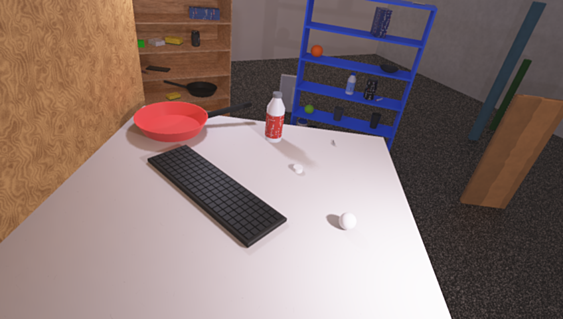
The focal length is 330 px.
> At what distance from the camera does the ball @ <347, 220> appear? Answer in a sentence.
The ball @ <347, 220> is at a depth of 793 millimeters.
> How far into the scene is the bottle @ <275, 118>, counting from the camera? Answer in a sentence.
The depth at the bottle @ <275, 118> is 1081 millimeters.
> i need the depth for the keyboard @ <218, 195>
Answer in a sentence.
The z-distance from the camera to the keyboard @ <218, 195> is 849 millimeters.
> what depth is the pan @ <176, 119> at
Answer in a sentence.
Relative to the camera, the pan @ <176, 119> sits at a depth of 1184 millimeters.
> Is the separation between the surface at <119, 76> and the camera under 710 millimeters?
nope
> What's the depth to the surface at <528, 160>? Answer in a sentence.
The surface at <528, 160> sits 1869 millimeters from the camera.
> The surface at <235, 155> or the surface at <297, 315>, which one's closer? Answer in a sentence.
From the camera's viewpoint, the closer of the surface at <297, 315> and the surface at <235, 155> is the surface at <297, 315>.
